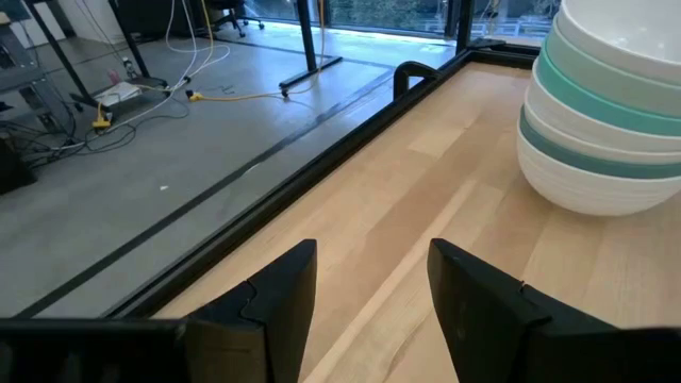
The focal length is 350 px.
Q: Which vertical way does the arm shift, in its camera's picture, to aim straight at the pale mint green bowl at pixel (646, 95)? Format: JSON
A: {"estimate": "up"}
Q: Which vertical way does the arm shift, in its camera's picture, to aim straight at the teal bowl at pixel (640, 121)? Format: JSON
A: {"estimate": "up"}
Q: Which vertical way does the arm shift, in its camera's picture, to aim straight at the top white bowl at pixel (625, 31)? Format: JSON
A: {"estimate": "up"}
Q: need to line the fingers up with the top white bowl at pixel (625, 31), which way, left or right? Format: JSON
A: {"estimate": "right"}
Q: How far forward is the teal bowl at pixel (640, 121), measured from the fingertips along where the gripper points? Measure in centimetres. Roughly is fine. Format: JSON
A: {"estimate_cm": 15}
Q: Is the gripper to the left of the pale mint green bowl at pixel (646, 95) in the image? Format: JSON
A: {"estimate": true}
